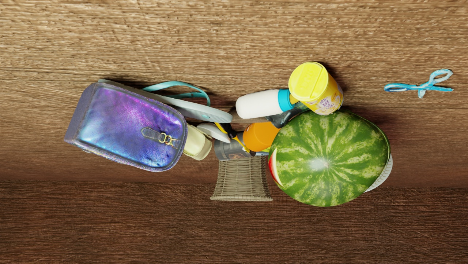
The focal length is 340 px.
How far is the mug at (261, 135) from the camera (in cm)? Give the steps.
Opposite edges: (243, 131), (278, 131)
True size ≈ 9.3 cm
Size in pixels = 278 − 243 = 35 px
Depth = focal length × true size ÷ size in pixels = 340 × 9.3 ÷ 35 = 90.3 cm
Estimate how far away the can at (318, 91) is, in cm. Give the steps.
Opposite edges: (297, 66), (333, 112)
True size ≈ 10.0 cm
Size in pixels = √((333 − 297)² + (112 − 66)²) = 58 px
Depth = focal length × true size ÷ size in pixels = 340 × 10.0 ÷ 58 = 58.6 cm
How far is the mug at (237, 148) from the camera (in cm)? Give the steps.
Opposite edges: (214, 140), (254, 155)
True size ≈ 13.2 cm
Size in pixels = √((254 − 214)² + (155 − 140)²) = 43 px
Depth = focal length × true size ÷ size in pixels = 340 × 13.2 ÷ 43 = 104.4 cm
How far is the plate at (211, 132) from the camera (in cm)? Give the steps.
Opposite edges: (198, 124), (230, 142)
True size ≈ 10.2 cm
Size in pixels = √((230 − 198)² + (142 − 124)²) = 37 px
Depth = focal length × true size ÷ size in pixels = 340 × 10.2 ÷ 37 = 93.7 cm
